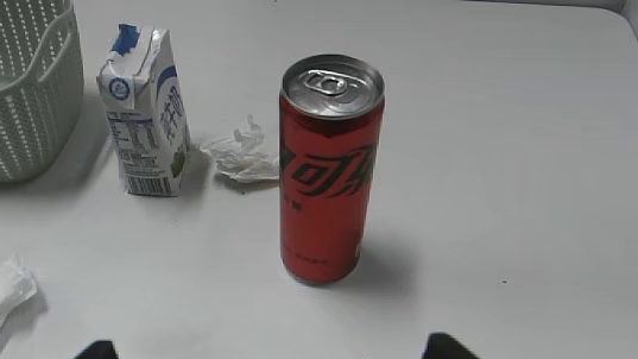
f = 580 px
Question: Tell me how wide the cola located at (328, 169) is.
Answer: 5.4 cm

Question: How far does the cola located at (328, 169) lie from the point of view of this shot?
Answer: 31.6 cm

